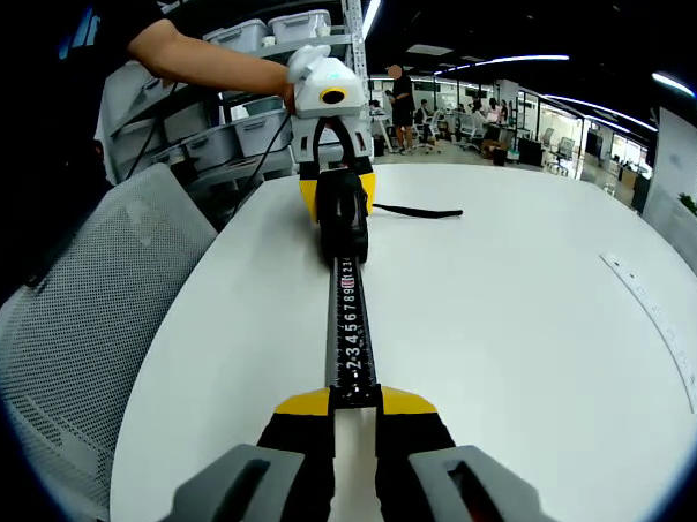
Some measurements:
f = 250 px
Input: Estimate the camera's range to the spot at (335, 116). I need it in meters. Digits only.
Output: 0.252
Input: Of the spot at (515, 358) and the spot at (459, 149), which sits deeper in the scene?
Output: spot at (459, 149)
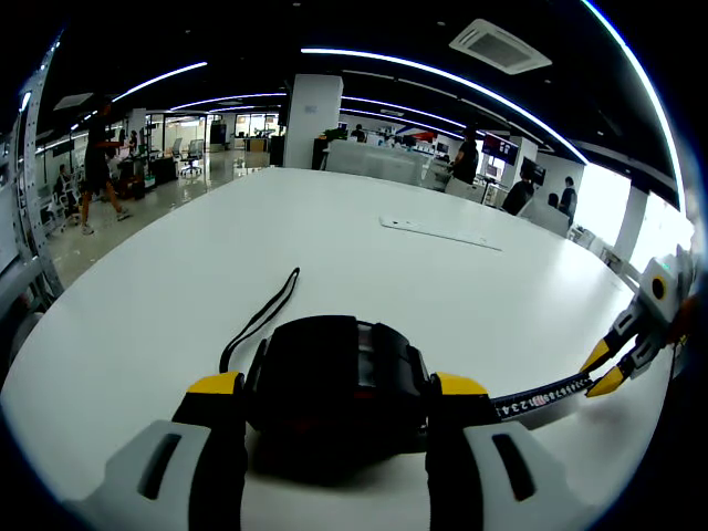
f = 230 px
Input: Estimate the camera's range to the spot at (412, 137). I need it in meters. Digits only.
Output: 5.176
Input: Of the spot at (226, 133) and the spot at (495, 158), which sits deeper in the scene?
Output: spot at (226, 133)
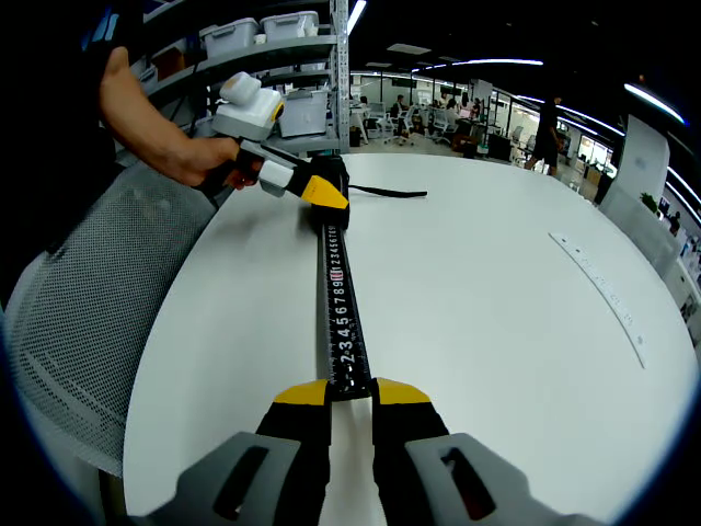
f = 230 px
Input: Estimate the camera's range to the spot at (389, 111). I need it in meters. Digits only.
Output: 4.626
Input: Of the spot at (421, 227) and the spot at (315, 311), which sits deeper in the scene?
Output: spot at (421, 227)
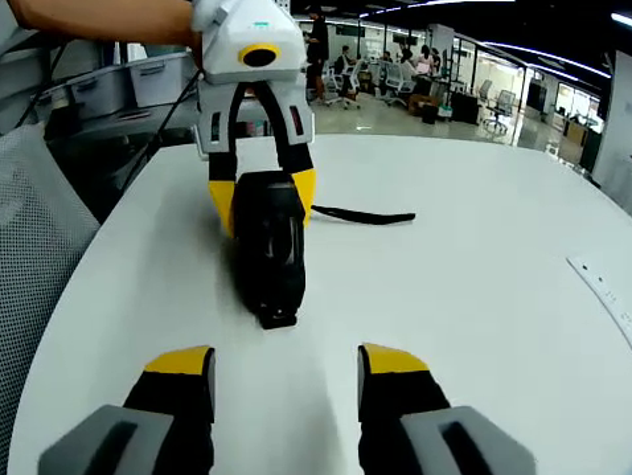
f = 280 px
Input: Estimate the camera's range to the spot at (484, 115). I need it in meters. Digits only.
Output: 4.273
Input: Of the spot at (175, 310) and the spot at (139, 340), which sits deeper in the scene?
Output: spot at (175, 310)
